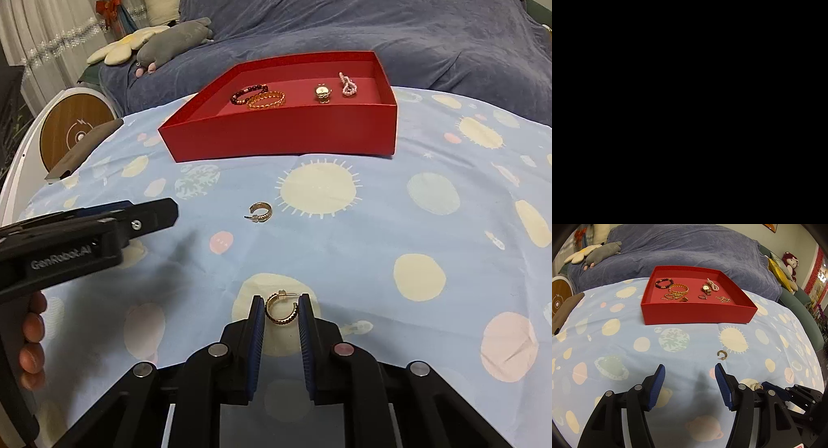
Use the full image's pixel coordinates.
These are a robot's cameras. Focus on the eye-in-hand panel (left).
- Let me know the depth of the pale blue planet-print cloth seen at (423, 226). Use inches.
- 6.1 inches.
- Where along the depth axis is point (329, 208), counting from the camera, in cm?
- The camera is 18.1 centimetres from point (329, 208).
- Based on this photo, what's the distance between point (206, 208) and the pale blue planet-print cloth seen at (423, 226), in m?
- Estimated: 0.171 metres.
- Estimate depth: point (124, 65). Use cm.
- Looks like 92.9 centimetres.
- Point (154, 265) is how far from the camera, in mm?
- Depth: 180 millimetres.
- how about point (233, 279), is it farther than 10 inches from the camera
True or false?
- false
